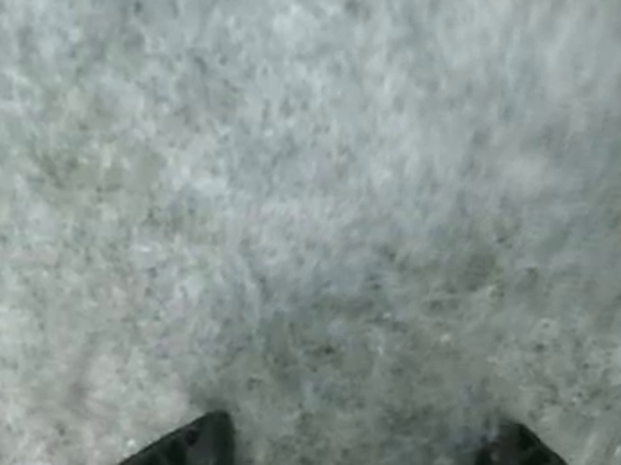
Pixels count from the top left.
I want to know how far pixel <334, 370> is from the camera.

about 4.6 inches

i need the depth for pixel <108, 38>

about 4.2 inches

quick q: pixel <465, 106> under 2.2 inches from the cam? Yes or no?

no

